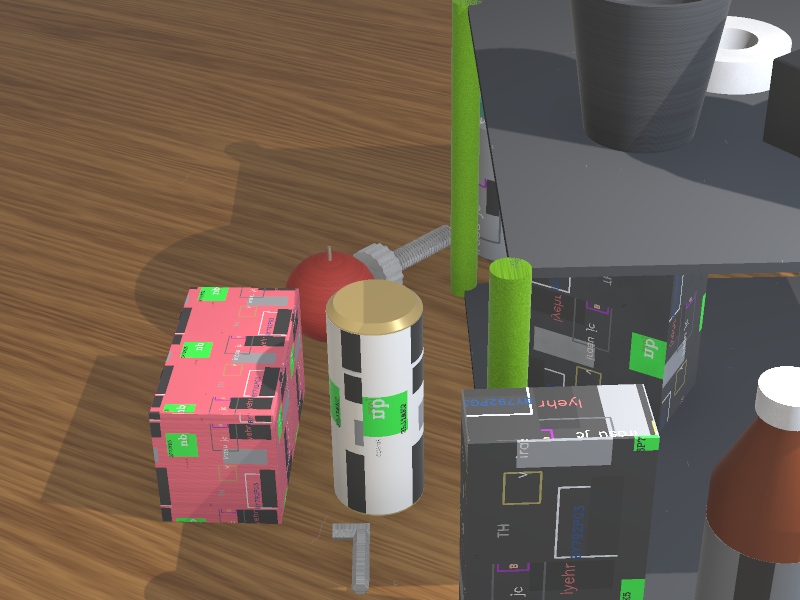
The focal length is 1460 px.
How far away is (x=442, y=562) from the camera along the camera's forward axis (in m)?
0.812

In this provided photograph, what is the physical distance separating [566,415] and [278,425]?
23.8 centimetres

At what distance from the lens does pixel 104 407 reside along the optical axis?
3.079 feet

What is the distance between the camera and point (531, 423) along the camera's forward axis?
62.5cm

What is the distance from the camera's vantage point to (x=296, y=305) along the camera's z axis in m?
0.896

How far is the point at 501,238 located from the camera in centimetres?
106.3

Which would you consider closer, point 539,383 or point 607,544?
point 607,544

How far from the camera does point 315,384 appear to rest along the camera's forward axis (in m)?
0.957

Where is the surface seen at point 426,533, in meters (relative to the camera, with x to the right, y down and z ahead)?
(0.015, 0.133, 0.832)

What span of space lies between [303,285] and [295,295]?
0.219 ft

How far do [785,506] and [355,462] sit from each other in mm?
269

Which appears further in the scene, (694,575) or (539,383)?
(539,383)

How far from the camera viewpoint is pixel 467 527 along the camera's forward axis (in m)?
0.640

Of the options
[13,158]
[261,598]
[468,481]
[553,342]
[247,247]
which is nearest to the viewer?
[468,481]

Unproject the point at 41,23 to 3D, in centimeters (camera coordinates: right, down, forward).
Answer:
(-36.9, -28.4, 149.9)

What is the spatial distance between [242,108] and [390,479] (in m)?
0.580

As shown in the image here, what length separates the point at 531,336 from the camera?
2.988 feet
